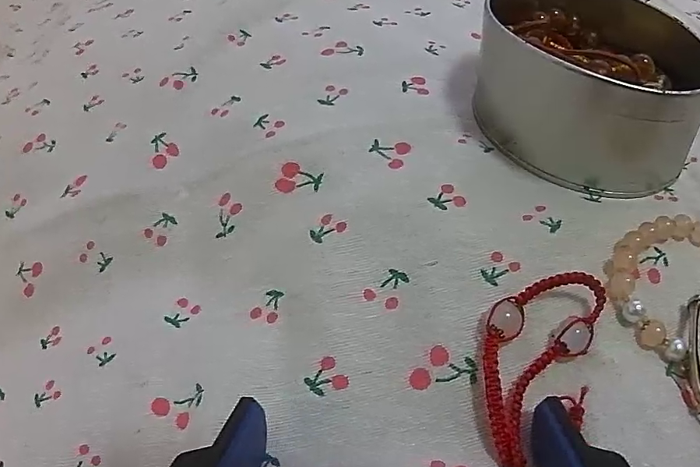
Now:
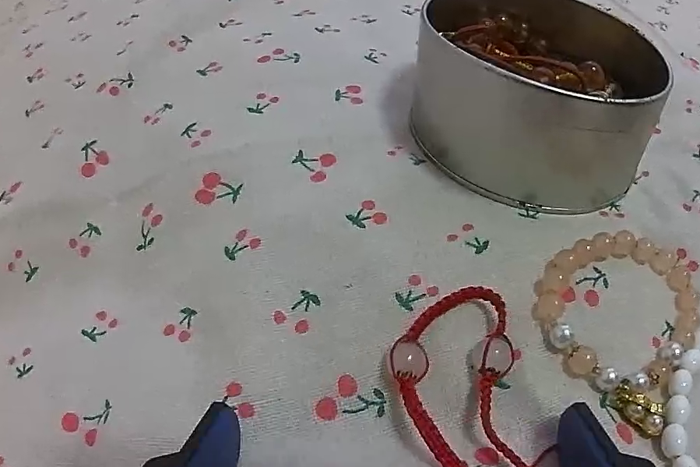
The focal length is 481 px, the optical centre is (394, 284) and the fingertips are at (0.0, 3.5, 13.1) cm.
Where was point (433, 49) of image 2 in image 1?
[496, 42]
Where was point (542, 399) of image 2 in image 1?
[620, 367]
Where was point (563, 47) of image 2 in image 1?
[612, 39]
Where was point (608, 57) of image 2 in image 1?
[656, 49]
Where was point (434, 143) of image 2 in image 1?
[500, 132]
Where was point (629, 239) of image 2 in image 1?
[687, 223]
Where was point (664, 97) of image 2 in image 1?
out of view
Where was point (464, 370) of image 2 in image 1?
[547, 341]
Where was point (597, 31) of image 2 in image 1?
[643, 24]
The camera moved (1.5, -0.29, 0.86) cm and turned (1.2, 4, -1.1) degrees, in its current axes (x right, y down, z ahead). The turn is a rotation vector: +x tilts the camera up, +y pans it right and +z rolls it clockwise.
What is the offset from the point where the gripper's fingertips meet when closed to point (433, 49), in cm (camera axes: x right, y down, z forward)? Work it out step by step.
Match in image 1: (496, 42)
Lens distortion: too large to triangulate
Depth ≈ 14.5 cm
Right of the camera ≈ 1.3 cm
Down from the camera ≈ -7.7 cm
From the fingertips = (right, down, depth) - fingertips = (1.3, -7.7, 14.5) - (0.0, 3.5, 13.1) = (1.3, -11.2, 1.4) cm
Is that point where the fingertips would close? no
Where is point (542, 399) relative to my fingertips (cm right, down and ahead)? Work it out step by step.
Match in image 1: (620, 367)
Lens distortion: too large to triangulate
Depth ≈ 12.1 cm
Right of the camera ≈ 3.9 cm
Down from the camera ≈ 3.1 cm
From the fingertips = (right, down, depth) - fingertips = (3.9, 3.1, 12.1) - (0.0, 3.5, 13.1) = (3.9, -0.4, -1.0) cm
Is that point where the fingertips would close? maybe
